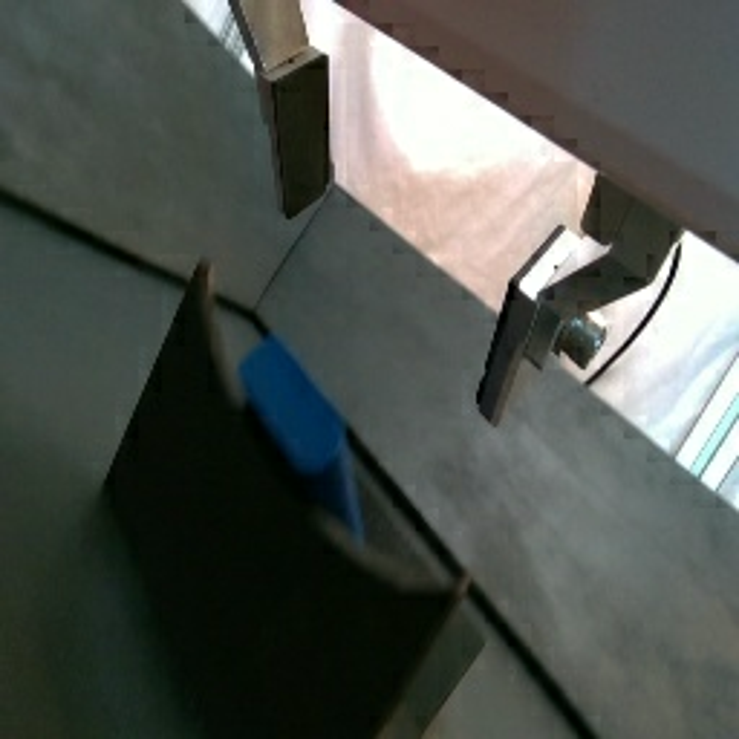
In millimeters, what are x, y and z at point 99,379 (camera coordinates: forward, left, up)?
(219, 127, -3)

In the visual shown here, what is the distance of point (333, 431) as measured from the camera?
121mm

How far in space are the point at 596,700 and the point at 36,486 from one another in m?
0.31

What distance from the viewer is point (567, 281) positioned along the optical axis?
96 mm

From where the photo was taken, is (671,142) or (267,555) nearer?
(671,142)

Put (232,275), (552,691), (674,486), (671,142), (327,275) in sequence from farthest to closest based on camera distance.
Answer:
(327,275) → (232,275) → (674,486) → (552,691) → (671,142)

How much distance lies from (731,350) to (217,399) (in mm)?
516

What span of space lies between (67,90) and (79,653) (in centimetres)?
31.9

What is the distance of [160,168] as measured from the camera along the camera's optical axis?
0.38 metres

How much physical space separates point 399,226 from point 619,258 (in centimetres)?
57.1

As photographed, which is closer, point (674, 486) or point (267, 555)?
point (267, 555)

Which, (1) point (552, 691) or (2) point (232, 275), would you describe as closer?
(1) point (552, 691)

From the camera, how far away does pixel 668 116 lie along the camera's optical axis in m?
0.06

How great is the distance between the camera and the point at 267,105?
13.8 centimetres

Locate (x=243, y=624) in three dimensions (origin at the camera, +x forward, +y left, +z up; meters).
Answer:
(0.127, 0.033, -0.053)

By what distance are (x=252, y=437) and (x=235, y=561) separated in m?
0.03

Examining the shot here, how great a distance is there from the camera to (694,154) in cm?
6.1

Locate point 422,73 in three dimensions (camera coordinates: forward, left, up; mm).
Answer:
(666, -92, 332)

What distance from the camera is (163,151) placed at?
0.38 m

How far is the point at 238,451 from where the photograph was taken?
0.14m

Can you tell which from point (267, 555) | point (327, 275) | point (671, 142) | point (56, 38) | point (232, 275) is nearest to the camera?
point (671, 142)

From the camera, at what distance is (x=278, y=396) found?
12.8 cm

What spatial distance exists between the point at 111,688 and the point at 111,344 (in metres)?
0.17
